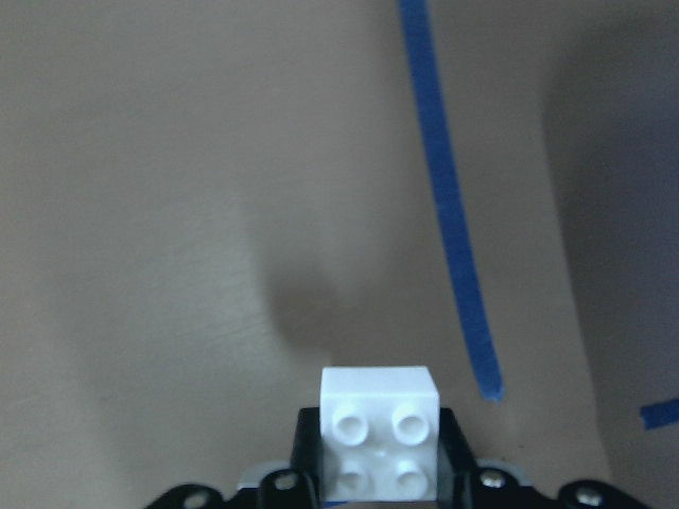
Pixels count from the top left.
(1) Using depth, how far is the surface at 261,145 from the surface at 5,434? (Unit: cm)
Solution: Around 16.6 centimetres.
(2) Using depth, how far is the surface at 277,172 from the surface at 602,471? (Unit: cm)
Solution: Around 18.0 centimetres.
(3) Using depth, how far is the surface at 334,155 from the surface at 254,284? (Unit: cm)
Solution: Around 6.1 centimetres.
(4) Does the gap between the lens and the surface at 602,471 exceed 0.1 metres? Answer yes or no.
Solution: Yes.
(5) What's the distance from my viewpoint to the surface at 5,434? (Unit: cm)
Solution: Estimated at 21.1 centimetres.
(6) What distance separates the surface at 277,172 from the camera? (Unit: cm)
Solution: The camera is 19.2 centimetres from the surface at 277,172.
